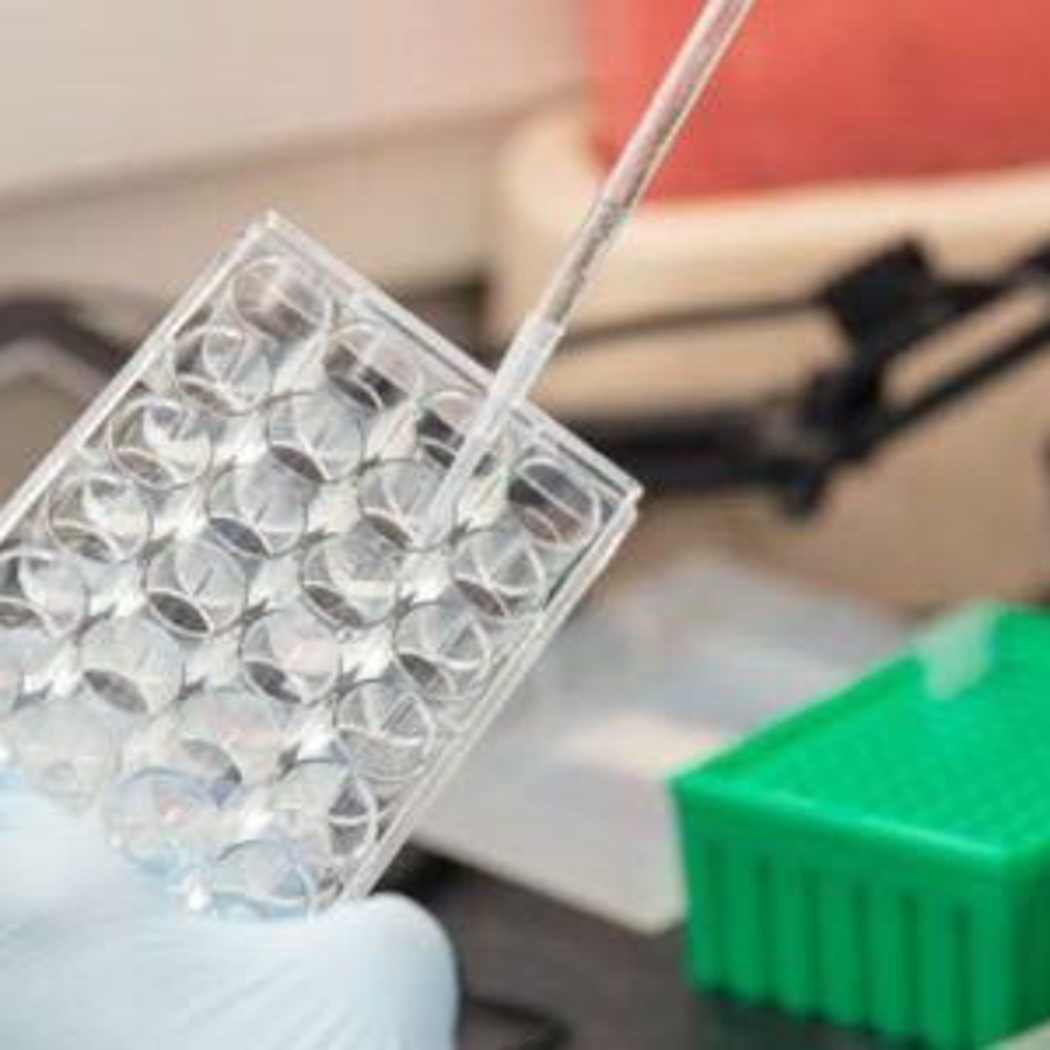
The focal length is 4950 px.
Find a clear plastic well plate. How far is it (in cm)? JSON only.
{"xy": [271, 582], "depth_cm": 88.3}
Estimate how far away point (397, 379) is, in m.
0.887
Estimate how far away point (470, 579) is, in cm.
88.4
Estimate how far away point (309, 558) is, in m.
0.885
